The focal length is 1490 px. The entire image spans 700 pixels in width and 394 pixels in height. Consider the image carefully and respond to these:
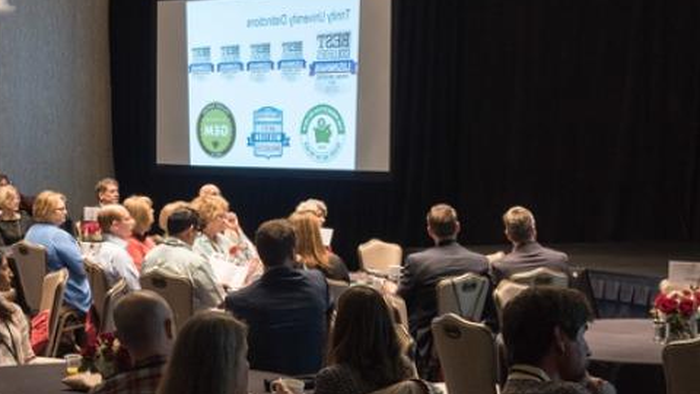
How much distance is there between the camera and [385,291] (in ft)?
27.3

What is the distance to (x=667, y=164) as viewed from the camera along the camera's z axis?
41.8 ft

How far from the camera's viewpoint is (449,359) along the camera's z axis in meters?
6.18

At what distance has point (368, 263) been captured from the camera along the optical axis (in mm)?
10103

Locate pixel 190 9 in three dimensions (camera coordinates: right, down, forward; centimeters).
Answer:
(-166, -195, 1538)

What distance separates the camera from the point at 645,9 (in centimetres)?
1277

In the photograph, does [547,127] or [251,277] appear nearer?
[251,277]

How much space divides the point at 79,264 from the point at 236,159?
20.3ft

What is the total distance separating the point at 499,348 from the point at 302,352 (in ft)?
2.67

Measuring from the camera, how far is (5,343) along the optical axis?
5.81 metres

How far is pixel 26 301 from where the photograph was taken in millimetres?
9078

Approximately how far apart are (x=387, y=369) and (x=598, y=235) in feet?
30.7

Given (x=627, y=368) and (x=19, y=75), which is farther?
(x=19, y=75)

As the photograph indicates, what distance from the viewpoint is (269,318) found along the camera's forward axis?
6.19 meters

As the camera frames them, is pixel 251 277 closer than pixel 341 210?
Yes

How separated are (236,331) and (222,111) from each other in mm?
11854

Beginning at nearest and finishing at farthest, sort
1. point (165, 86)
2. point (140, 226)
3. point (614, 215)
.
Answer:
point (140, 226) < point (614, 215) < point (165, 86)

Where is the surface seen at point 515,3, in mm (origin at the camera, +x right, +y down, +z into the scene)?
(1508, -1766, 13680)

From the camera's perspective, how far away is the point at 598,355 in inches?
251

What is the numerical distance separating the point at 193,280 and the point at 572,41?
6501 millimetres

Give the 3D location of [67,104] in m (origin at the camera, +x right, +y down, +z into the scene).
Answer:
(-3.09, -1.01, 16.12)

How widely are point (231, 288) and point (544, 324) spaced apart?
5.38 metres

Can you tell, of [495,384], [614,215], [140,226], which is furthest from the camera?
[614,215]
